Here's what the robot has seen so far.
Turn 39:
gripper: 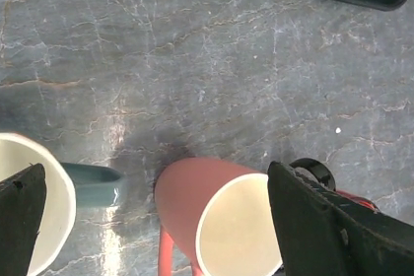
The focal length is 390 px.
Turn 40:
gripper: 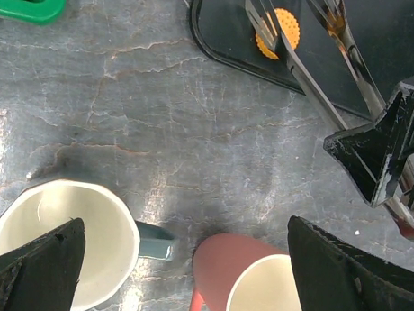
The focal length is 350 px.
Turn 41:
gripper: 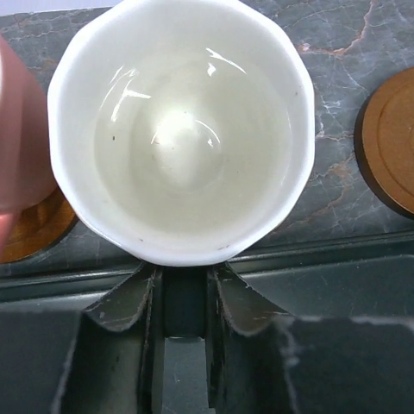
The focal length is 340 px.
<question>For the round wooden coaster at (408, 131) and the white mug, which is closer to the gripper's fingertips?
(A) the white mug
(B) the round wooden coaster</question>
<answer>(A)</answer>
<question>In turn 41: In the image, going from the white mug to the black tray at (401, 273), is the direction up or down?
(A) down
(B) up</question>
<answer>(A)</answer>
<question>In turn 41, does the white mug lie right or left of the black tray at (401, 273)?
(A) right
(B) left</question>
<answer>(B)</answer>
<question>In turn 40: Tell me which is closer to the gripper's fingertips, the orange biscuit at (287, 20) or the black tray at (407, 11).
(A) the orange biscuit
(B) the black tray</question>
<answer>(A)</answer>
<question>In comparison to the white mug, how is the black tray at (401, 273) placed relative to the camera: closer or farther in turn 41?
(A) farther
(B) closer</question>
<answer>(A)</answer>
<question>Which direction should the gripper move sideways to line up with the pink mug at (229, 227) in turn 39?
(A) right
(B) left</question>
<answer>(A)</answer>
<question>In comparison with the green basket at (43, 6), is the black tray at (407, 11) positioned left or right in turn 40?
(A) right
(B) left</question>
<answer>(A)</answer>
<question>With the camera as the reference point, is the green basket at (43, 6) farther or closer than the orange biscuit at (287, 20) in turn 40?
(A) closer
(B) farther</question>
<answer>(A)</answer>
